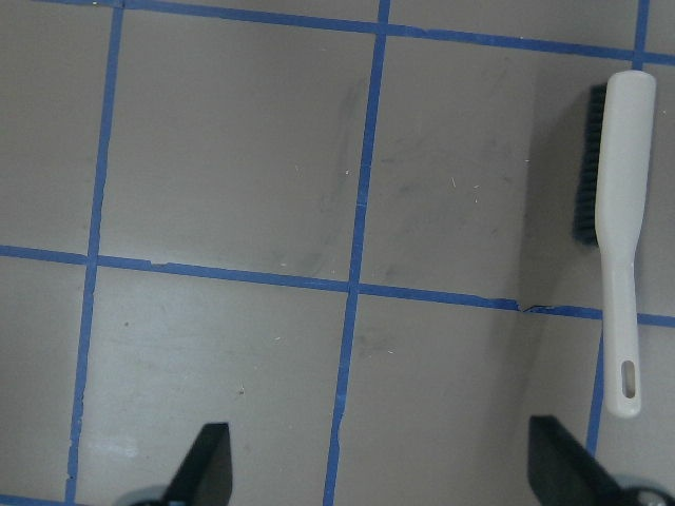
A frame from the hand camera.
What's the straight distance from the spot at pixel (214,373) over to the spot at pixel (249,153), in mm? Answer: 208 mm.
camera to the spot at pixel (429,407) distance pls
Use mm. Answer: 457 mm.
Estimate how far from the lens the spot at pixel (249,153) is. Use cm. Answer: 45.0 cm.
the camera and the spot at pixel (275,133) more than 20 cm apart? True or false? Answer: True.
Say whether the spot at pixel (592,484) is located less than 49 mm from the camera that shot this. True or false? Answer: False.
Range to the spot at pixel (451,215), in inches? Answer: 17.7 in.
